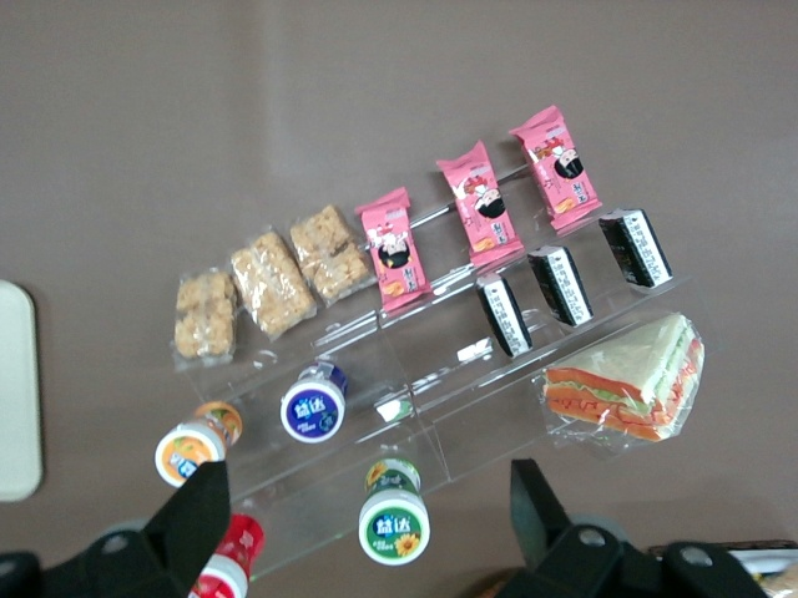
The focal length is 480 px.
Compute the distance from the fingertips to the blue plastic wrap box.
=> I don't see a blue plastic wrap box.
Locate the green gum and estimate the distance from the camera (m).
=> <394, 523>, 0.368 m
